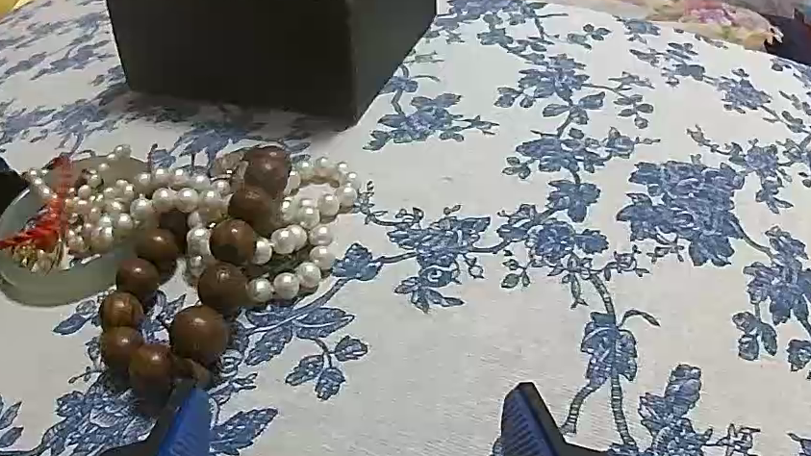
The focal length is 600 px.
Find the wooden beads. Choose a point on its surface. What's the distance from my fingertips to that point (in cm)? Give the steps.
Where the fingertips would meet: at (361, 411), depth ≈ 12.9 cm
Wooden beads: at (200, 336), depth ≈ 14.4 cm
Ahead = object depth - fingertip depth = 14.4 - 12.9 = 1.5 cm
Right of the fingertips ≈ -4.0 cm
Down from the fingertips ≈ -1.4 cm
Straight-line distance = √(ahead² + right² + down²) = √(1.5² + (-4.0)² + (-1.4)²) = 4.5 cm
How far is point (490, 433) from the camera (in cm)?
13.9
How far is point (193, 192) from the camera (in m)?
0.187
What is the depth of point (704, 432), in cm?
13.2
